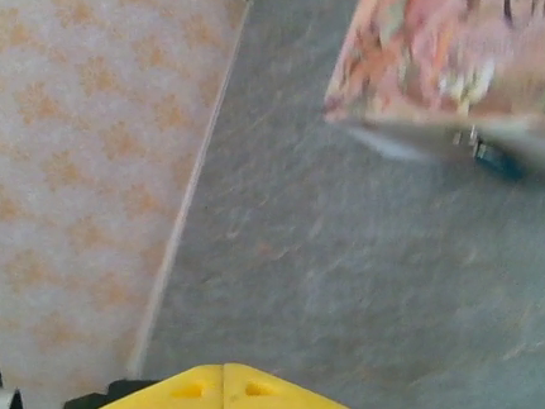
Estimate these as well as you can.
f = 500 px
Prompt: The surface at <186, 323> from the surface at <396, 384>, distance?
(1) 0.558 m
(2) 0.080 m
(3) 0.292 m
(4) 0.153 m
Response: 3

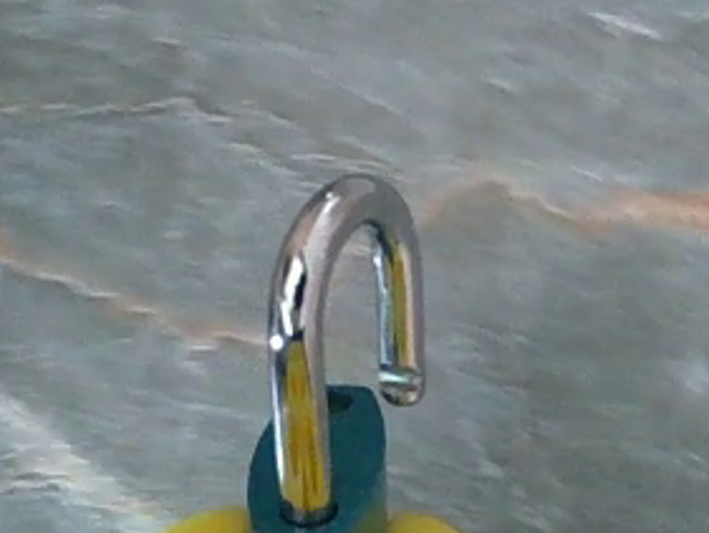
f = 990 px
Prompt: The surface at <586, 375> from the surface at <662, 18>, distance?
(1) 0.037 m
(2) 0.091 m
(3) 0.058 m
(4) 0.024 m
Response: 3

